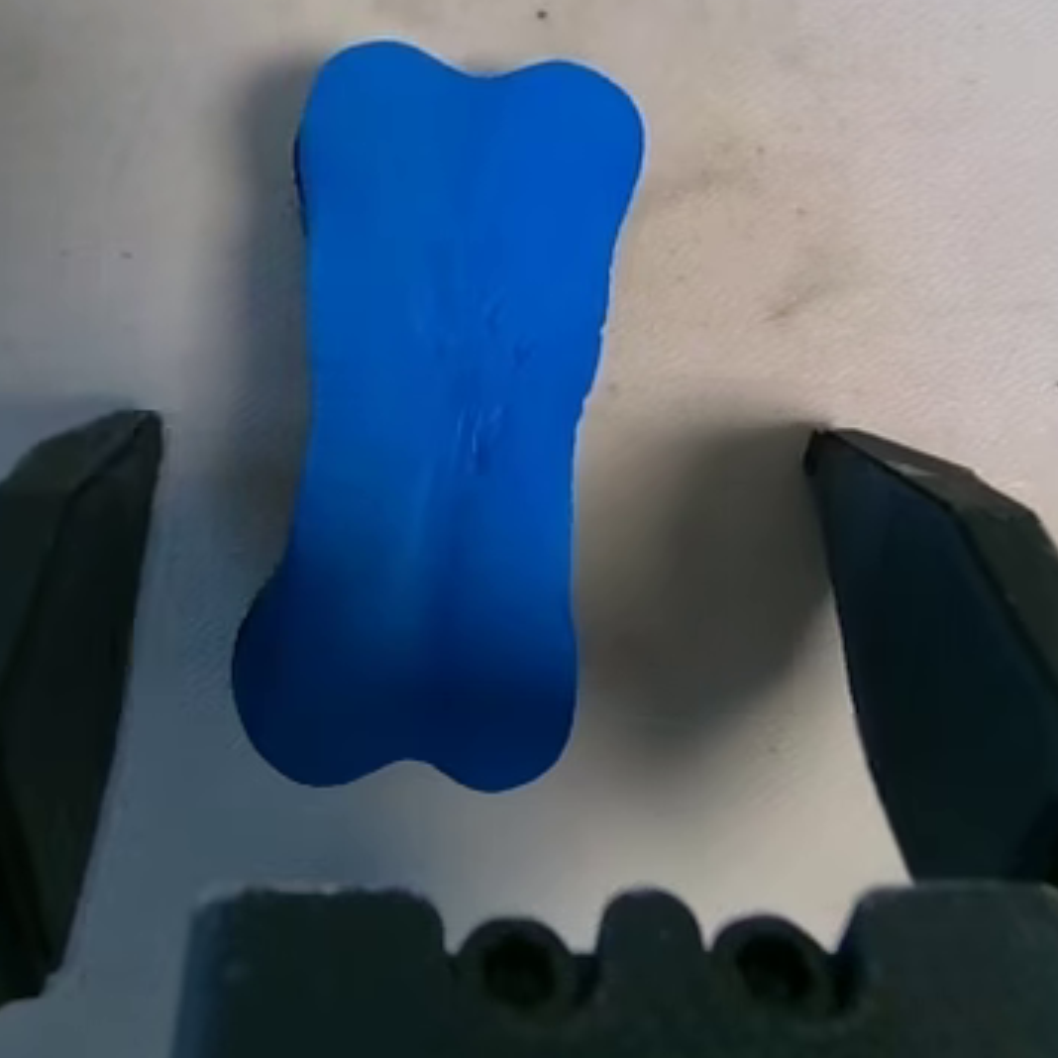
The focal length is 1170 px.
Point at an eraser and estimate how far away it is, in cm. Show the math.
Position in the image: (450, 456)
Edge pixels: (396, 763), (478, 75)
Apparent size = sqrt((478 - 396)^2 + (763 - 75)^2) = 693 px
True size ≈ 6.7 cm
Distance = focal length * true size / apparent size = 1170 * 6.7 / 693 = 11.3 cm
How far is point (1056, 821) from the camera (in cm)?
7.9
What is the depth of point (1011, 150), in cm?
12.9
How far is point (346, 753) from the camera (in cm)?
11.2
